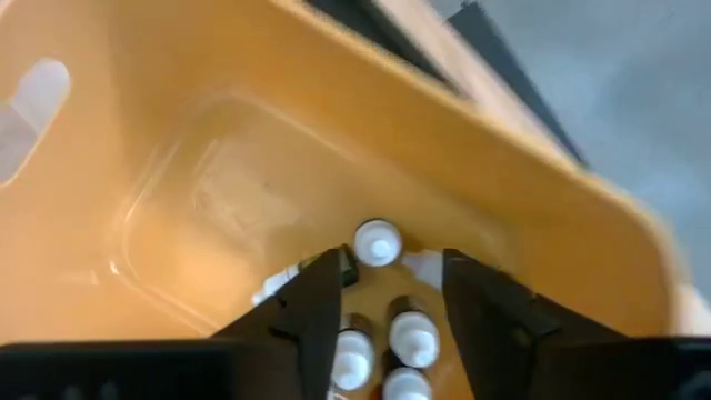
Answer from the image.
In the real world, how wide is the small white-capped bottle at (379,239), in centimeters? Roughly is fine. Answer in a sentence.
To grasp the small white-capped bottle at (379,239), the gripper must open about 2 cm.
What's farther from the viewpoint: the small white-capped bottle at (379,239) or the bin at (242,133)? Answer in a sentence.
Measured from the camera, the farther of the small white-capped bottle at (379,239) and the bin at (242,133) is the bin.
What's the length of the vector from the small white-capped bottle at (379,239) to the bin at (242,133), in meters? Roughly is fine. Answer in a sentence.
The distance separating the small white-capped bottle at (379,239) and the bin at (242,133) is roughly 0.09 m.
